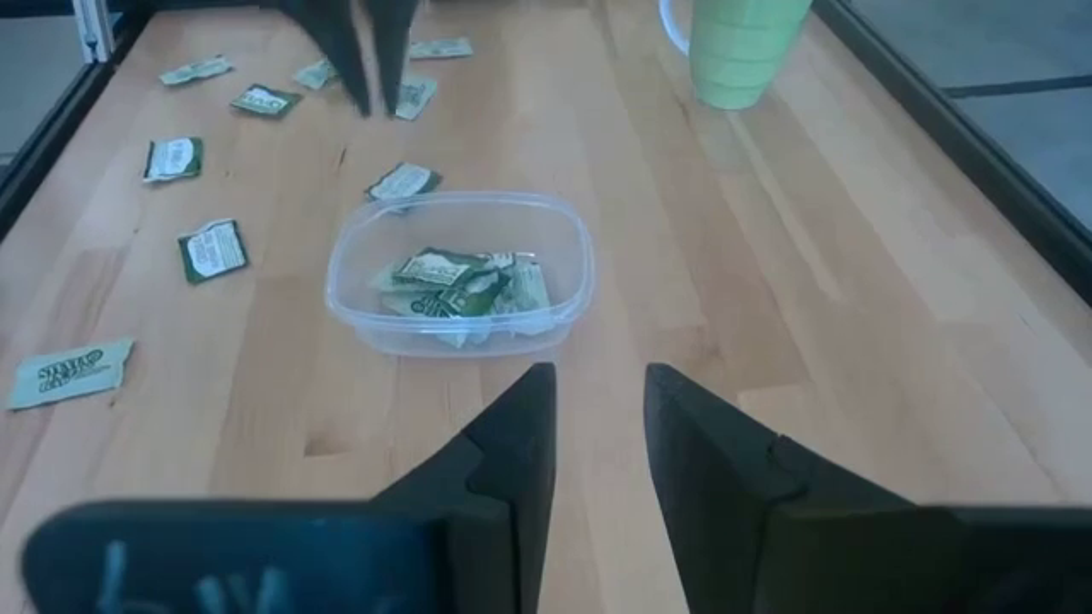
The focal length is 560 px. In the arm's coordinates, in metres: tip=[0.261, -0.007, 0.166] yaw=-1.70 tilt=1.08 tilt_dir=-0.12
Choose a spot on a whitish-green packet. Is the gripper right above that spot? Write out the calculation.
Whitish-green packet: pixel (81, 372)
Where the gripper would land: (574, 612)
Offset right in the picture ≈ -0.279 m
Offset up in the picture ≈ 0.119 m
Picture right, in the arm's axes = (cos(yaw), sin(yaw)) = (cos(-1.70), sin(-1.70)) = (-0.129, -0.992)
Picture up, in the arm's axes = (-sin(yaw), cos(yaw)) = (0.992, -0.129)
Move = offset right * picture right + offset up * picture up = -0.279 * (-0.129, -0.992) + 0.119 * (0.992, -0.129) = (0.154, 0.261) m
Goal = tip + move = (0.261, -0.007) + (0.154, 0.261) = (0.415, 0.254) m
Distance to move = sqrt(0.154^2 + 0.261^2) = 0.303 m
Lined up (within 0.02 m)? 0.303 >= 0.02, so no
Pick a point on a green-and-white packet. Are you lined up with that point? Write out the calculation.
Green-and-white packet: pixel (214, 253)
Where the gripper would land: (574, 612)
Offset right in the picture ≈ -0.238 m
Offset up in the picture ≈ 0.214 m
Picture right, in the arm's axes = (cos(yaw), sin(yaw)) = (cos(-1.70), sin(-1.70)) = (-0.129, -0.992)
Picture up, in the arm's axes = (-sin(yaw), cos(yaw)) = (0.992, -0.129)
Move = offset right * picture right + offset up * picture up = -0.238 * (-0.129, -0.992) + 0.214 * (0.992, -0.129) = (0.243, 0.208) m
Goal = tip + move = (0.261, -0.007) + (0.243, 0.208) = (0.504, 0.201) m
Distance to move = sqrt(0.243^2 + 0.208^2) = 0.320 m
Lined up (within 0.02 m)? 0.320 >= 0.02, so no
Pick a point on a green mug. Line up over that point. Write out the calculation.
Green mug: pixel (744, 31)
Where the gripper would land: (574, 612)
Offset right in the picture ≈ 0.136 m
Offset up in the picture ≈ 0.371 m
Picture right, in the arm's axes = (cos(yaw), sin(yaw)) = (cos(-1.70), sin(-1.70)) = (-0.129, -0.992)
Picture up, in the arm's axes = (-sin(yaw), cos(yaw)) = (0.992, -0.129)
Move = offset right * picture right + offset up * picture up = 0.136 * (-0.129, -0.992) + 0.371 * (0.992, -0.129) = (0.350, -0.183) m
Goal = tip + move = (0.261, -0.007) + (0.350, -0.183) = (0.611, -0.190) m
Distance to move = sqrt(0.350^2 + (-0.183)^2) = 0.395 m
Lined up already (within 0.02 m)? 0.395 >= 0.02, so no
